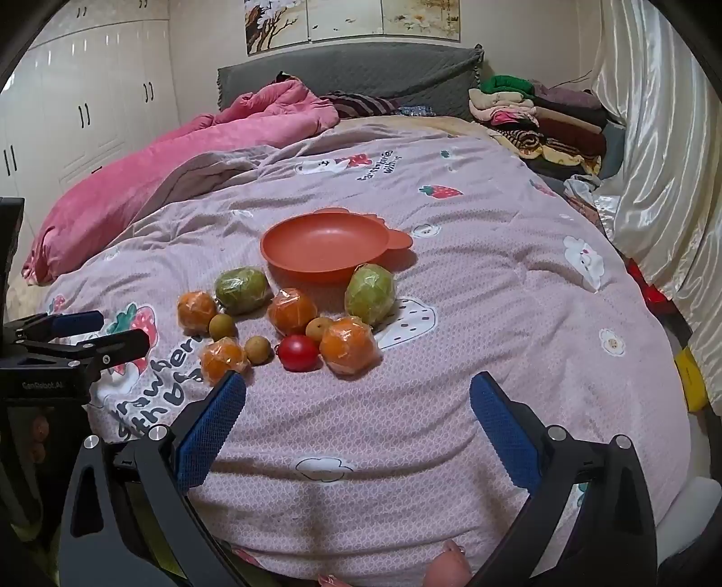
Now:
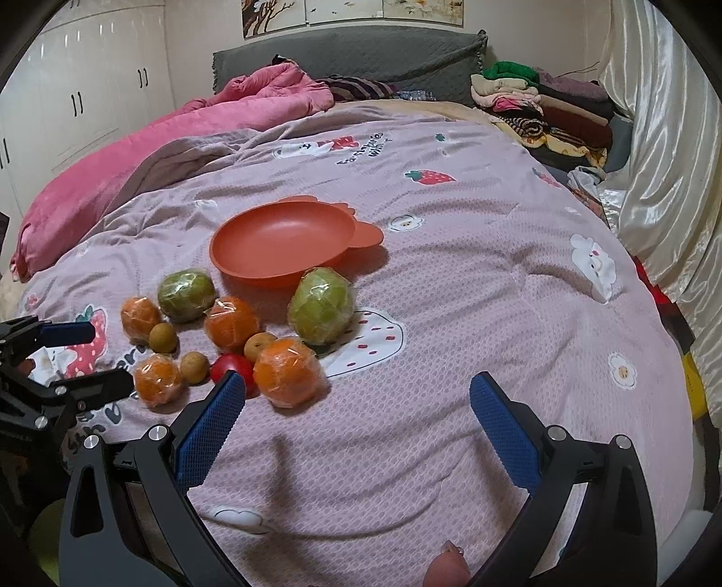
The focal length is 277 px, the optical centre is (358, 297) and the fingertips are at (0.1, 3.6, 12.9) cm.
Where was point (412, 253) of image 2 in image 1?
[435, 254]
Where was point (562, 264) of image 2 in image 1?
[556, 261]
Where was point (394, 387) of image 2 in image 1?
[433, 352]
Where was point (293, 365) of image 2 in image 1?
[359, 335]
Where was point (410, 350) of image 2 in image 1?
[442, 326]
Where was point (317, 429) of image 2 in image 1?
[380, 384]
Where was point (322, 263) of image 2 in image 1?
[367, 261]
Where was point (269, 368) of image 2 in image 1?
[338, 339]
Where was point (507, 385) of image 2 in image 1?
[518, 351]
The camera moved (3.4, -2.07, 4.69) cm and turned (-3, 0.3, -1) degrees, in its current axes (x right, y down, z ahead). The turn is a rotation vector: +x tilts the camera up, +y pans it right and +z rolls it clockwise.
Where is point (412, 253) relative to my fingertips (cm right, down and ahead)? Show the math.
Same point in image 1: (435, 254)
Lens distortion: too large to triangulate
Depth ~ 23.3 cm
Right of the camera = (x - centre x) * depth / focal length = (412 - 358) * 23.3 / 277 = 4.5 cm
Down from the camera = (y - centre y) * depth / focal length = (253 - 297) * 23.3 / 277 = -3.7 cm
From the fingertips = (right, down, depth) - fingertips = (4.5, -3.7, 23.3) - (0.1, 3.6, 12.9) = (4.4, -7.3, 10.4) cm
Would closing now pinch that exact spot? no
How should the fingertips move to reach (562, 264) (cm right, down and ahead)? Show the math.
Same point in image 1: (556, 261)
Lens distortion: too large to triangulate
Depth ~ 21.5 cm
Right of the camera ~ 19.9 cm
Down from the camera ~ -3.2 cm
From the fingertips = (right, down, depth) - fingertips = (19.9, -3.2, 21.5) - (0.1, 3.6, 12.9) = (19.8, -6.8, 8.6) cm
Would closing now pinch that exact spot? no
